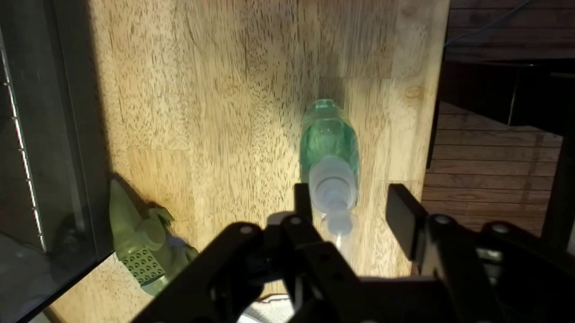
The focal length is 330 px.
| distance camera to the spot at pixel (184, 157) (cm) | 32 |
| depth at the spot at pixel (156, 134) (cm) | 32 |
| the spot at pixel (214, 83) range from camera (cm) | 30 |
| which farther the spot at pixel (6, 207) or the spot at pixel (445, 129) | spot at pixel (445, 129) |
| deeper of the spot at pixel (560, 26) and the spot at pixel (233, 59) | spot at pixel (560, 26) |
